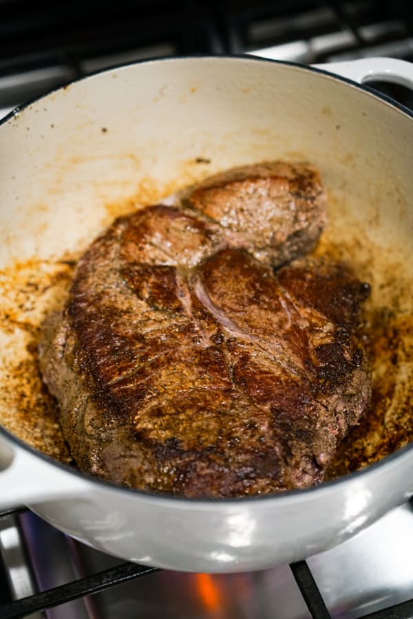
the seared meat crust @ x=208, y=348 est. width	0.182m
